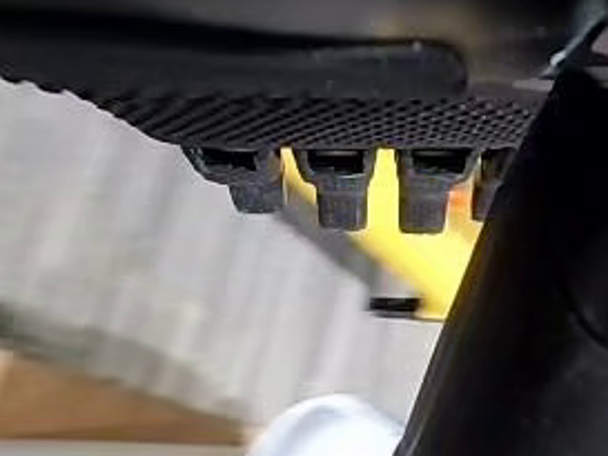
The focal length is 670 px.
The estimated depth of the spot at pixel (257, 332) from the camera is 919 mm.
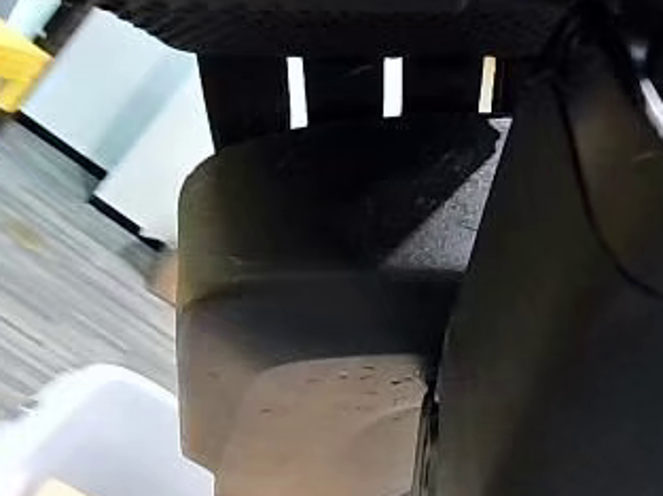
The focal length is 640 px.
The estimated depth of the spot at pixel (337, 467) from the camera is 130 mm.
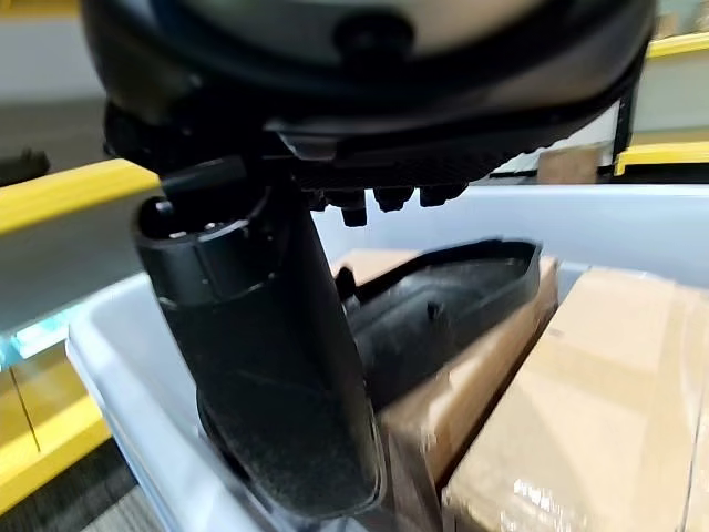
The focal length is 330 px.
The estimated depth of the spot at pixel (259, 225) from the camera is 65 mm.
